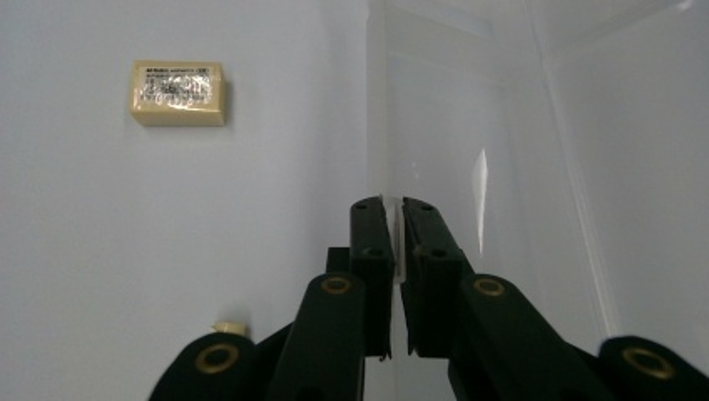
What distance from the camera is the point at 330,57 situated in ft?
0.55

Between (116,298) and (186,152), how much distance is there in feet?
0.19

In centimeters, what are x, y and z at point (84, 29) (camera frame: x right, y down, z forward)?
(-11.5, -7.3, 15.3)

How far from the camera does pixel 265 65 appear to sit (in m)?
0.16

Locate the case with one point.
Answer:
(469, 126)

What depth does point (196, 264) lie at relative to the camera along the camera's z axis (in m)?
0.13

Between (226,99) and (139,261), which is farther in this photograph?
(226,99)

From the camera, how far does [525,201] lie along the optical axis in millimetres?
115

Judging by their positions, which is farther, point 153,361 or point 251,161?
point 251,161

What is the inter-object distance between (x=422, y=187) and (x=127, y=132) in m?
0.12

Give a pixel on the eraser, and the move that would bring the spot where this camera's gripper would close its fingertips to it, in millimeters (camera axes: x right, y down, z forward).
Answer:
[179,92], offset (-75, -48, 26)

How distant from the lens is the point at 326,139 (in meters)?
0.16

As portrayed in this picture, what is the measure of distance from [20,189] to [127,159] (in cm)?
3.7

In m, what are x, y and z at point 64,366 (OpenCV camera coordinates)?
(-0.095, 0.055, 0.118)

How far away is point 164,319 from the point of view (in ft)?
0.42

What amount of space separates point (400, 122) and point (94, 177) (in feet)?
0.38

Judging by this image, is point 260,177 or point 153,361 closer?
point 153,361

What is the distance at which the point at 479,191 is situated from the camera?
0.366ft

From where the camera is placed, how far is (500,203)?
11.2cm
